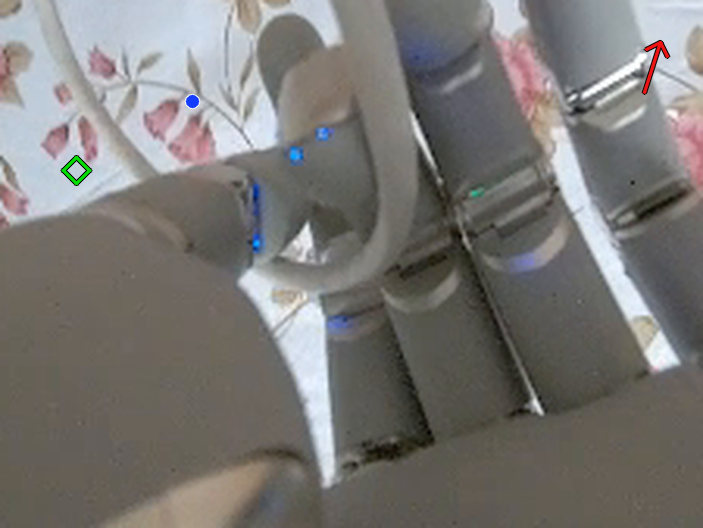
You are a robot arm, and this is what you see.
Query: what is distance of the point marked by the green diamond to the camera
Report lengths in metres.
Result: About 0.444 meters from the camera.
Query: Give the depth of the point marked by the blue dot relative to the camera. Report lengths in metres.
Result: It's 0.427 meters away.
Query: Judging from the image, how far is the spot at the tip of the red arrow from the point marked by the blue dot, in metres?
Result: Roughly 0.276 meters.
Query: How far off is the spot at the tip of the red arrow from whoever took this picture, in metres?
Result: The spot at the tip of the red arrow sits about 0.377 meters away.
